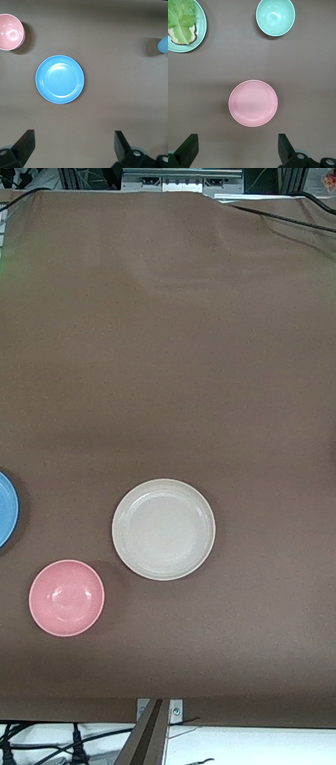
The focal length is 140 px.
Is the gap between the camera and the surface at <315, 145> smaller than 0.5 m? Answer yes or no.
No
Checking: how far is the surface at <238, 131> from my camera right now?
I'd say 0.590 m.
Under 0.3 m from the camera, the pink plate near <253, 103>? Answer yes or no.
No
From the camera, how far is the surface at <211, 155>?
It's about 0.601 m away.
